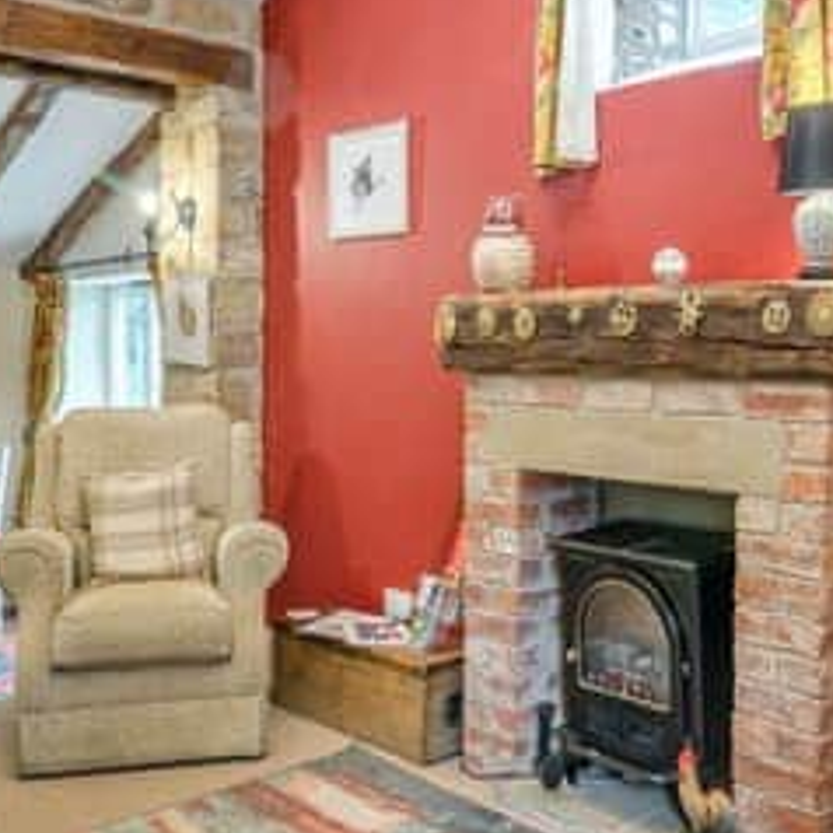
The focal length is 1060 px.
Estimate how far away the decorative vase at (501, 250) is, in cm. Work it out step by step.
Endpoints: (501, 195), (501, 294)
Actual span ≈ 29.1 cm
Span in the image = 294 - 195 = 99 px
Depth = focal length · actual span / span in the image = 1060 · 29.1 / 99 = 311.6 cm
